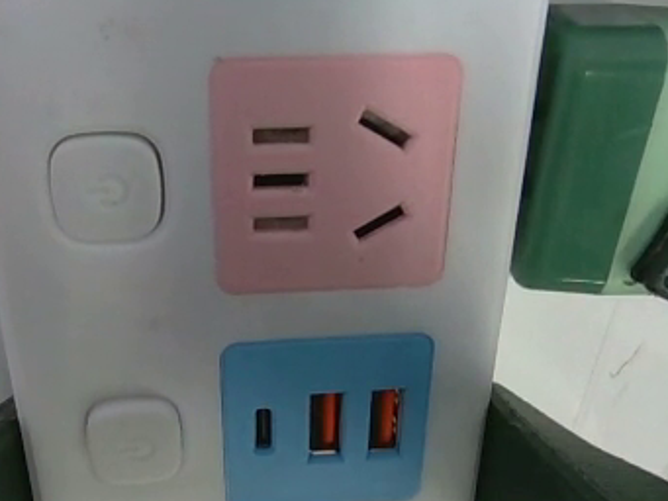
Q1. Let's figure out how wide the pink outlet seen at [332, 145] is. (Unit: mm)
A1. Roughly 33 millimeters.

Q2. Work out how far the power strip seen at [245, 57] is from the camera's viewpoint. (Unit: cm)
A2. Roughly 9.6 centimeters from the viewpoint.

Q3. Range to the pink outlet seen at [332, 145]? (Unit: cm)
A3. Around 10.2 centimeters.

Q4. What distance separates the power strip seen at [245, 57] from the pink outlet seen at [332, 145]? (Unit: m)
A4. Straight line: 0.016 meters.

